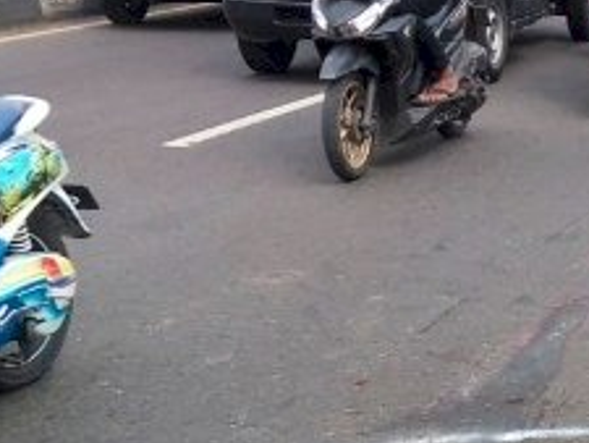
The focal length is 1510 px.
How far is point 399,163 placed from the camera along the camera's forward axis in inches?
324

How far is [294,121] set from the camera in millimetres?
9316

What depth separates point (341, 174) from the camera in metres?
7.70

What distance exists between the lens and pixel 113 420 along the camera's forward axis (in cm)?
463

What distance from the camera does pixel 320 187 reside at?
7618mm

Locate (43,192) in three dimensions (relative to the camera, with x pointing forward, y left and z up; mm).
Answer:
(4742, 756, 90)

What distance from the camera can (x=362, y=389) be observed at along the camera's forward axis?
479cm

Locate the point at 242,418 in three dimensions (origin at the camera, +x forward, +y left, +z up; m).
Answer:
(4.59, 0.15, -0.59)

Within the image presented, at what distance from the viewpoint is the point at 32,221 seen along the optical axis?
16.3ft

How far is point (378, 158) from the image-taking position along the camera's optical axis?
8.33 m

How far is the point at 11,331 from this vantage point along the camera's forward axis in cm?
467

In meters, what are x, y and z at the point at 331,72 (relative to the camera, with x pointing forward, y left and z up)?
(7.63, -0.19, 0.75)
